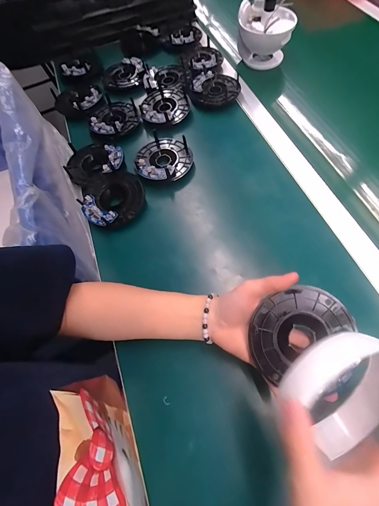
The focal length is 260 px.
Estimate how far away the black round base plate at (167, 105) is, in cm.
53.8
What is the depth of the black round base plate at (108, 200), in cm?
44.1
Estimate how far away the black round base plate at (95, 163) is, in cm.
47.3
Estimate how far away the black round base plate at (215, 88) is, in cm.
55.4
